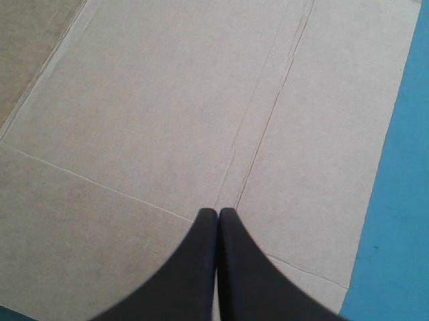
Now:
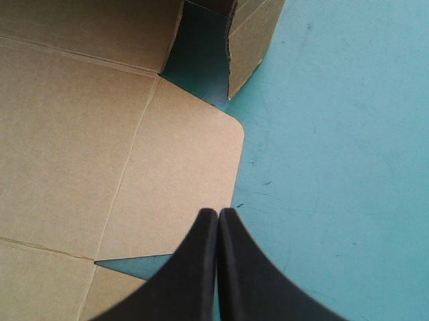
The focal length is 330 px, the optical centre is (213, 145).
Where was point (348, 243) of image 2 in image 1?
[370, 247]
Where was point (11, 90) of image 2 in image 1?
[15, 40]
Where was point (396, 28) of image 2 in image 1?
out of view
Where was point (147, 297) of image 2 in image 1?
on the gripper
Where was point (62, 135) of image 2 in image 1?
[68, 96]
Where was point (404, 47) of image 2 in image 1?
out of view
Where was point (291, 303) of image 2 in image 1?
on the gripper
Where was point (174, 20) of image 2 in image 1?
out of view
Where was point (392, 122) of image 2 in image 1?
out of view
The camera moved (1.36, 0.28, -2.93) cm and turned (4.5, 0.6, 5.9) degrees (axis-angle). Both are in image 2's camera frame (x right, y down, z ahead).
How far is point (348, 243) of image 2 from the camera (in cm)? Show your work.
Same point in image 1: (370, 247)
Lens distortion: small
Corrected for the turn = (370, 247) rotated by (-4.5, -0.6, -5.9) degrees = (381, 258)
Parallax in x = 381 − 348 = 33 px
Pixels from centre = 381 − 213 = 168 px
Depth = (focal length × move right − pixels from centre × move ahead) ÷ parallax = (330 × 1.36 − 168 × (-2.93)) ÷ 33 = (448.8 − (-492.24)) ÷ 33 = 941.04 ÷ 33 = 28.5 cm
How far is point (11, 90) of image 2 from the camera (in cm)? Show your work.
Same point in image 1: (15, 40)
Lens distortion: small
Corrected for the turn = (15, 40) rotated by (-4.5, -0.6, -5.9) degrees = (6, 88)
Parallax in x = 6 − 11 = -5 px, too small to triangulate
Estimated depth ≈ 30.8 cm
